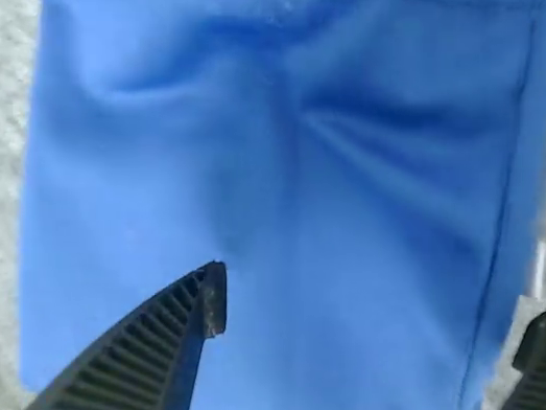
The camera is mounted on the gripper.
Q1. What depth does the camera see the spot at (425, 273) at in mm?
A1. 142 mm

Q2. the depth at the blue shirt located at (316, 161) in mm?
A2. 144 mm

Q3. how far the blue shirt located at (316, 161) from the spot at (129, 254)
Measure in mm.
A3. 72 mm

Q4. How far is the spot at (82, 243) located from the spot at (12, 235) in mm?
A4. 43 mm

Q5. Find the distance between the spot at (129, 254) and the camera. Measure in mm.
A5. 162 mm

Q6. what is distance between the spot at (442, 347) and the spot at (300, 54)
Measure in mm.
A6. 100 mm

